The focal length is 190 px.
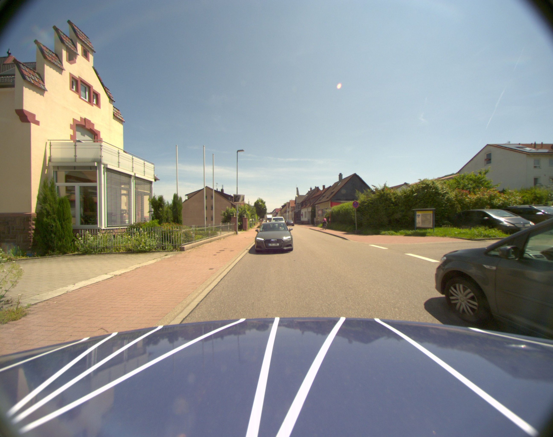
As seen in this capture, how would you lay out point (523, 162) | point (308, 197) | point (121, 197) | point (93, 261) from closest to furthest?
point (93, 261) < point (121, 197) < point (523, 162) < point (308, 197)

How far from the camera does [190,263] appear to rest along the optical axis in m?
7.31

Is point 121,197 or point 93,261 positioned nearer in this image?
point 93,261

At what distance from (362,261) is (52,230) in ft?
45.3

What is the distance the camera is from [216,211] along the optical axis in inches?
2001

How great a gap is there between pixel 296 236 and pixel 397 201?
343 inches

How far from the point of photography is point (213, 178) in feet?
53.7

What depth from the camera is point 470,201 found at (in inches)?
594

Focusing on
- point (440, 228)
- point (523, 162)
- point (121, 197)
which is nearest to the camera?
point (121, 197)

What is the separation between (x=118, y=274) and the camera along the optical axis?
5804 mm

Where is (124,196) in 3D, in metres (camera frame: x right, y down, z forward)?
(-11.07, -1.78, 14.08)

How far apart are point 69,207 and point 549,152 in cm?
5566

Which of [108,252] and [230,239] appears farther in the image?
[230,239]

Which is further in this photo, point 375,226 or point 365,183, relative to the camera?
point 365,183

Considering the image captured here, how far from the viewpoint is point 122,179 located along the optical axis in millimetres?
12451

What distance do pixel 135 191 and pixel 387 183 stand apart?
18.6 metres

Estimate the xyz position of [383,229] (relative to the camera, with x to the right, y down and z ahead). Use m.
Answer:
(8.70, 0.74, 15.93)

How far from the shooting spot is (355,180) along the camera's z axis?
3499cm

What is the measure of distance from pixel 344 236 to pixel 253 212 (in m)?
25.2

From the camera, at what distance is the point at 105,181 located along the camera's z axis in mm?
10194

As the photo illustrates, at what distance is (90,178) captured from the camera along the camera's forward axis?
1208cm

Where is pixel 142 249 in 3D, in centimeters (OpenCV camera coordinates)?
(-614, 130, 880)

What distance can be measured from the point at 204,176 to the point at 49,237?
28.2 feet
